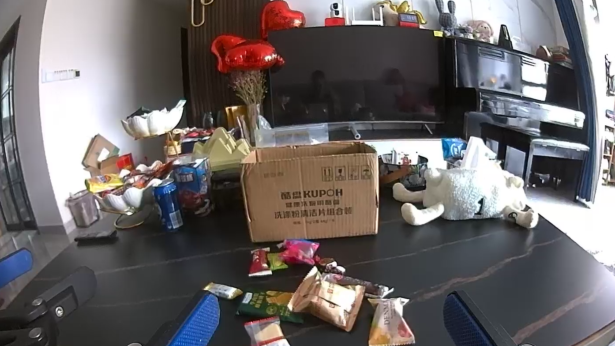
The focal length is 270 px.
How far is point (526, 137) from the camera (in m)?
1.423
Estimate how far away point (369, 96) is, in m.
1.762
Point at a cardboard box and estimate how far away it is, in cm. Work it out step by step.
Position in the image: (309, 192)
Endpoints: (243, 197), (378, 186)
Apparent size = √((378 − 243)² + (197 − 186)²) = 135 px
Physical size ≈ 23.1 cm
Depth = focal length × physical size / apparent size = 270 × 23.1 / 135 = 46.2 cm
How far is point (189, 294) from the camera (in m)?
0.360
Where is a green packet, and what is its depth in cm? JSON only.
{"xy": [269, 303], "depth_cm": 33.4}
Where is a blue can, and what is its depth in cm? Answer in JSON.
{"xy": [166, 192], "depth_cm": 51.1}
